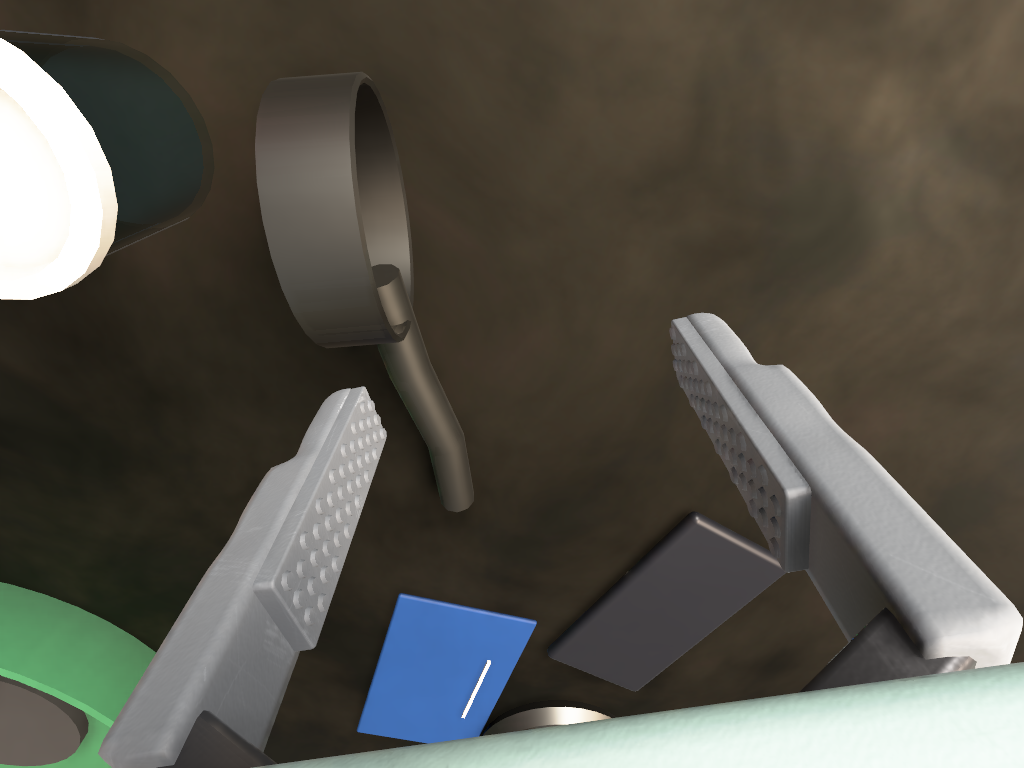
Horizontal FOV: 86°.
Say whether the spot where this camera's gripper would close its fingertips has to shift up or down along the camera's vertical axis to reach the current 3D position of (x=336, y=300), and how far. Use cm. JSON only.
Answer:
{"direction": "up", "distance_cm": 1.9}

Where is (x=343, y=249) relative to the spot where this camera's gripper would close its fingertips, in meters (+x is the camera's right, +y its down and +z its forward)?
(-0.043, -0.030, -0.003)

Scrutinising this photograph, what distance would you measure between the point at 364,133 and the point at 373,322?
0.241 feet

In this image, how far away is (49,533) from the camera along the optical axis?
278mm

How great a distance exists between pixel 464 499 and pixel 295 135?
166 millimetres

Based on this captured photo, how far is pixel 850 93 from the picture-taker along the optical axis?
18.3cm

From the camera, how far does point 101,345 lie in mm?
227

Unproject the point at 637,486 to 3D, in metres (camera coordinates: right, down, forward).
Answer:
(0.061, 0.050, 0.265)

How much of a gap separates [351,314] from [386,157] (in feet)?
0.240

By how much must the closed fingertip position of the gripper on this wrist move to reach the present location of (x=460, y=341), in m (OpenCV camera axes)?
(-0.023, -0.016, 0.092)

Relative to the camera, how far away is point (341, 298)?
0.459 feet

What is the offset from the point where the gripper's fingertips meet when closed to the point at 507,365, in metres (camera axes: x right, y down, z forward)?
(-0.004, -0.006, 0.097)

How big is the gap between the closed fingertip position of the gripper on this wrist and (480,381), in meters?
0.102

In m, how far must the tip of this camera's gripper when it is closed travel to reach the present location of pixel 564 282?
0.090

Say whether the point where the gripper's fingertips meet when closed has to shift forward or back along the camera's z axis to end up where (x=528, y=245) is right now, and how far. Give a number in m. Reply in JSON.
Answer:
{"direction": "forward", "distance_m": 0.072}

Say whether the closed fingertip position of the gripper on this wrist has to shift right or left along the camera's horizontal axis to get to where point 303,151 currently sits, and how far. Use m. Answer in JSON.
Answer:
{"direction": "left", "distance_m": 0.051}

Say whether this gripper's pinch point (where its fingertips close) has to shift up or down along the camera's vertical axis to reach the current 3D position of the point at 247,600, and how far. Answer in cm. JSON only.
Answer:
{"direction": "down", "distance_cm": 3.3}

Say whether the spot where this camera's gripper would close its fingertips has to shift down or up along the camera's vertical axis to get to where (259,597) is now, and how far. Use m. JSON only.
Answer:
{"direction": "down", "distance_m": 0.034}

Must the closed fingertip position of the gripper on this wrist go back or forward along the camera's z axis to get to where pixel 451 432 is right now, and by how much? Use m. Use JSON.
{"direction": "forward", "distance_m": 0.086}

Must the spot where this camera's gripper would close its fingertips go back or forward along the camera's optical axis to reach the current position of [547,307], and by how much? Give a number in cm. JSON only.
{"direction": "forward", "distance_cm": 8.5}
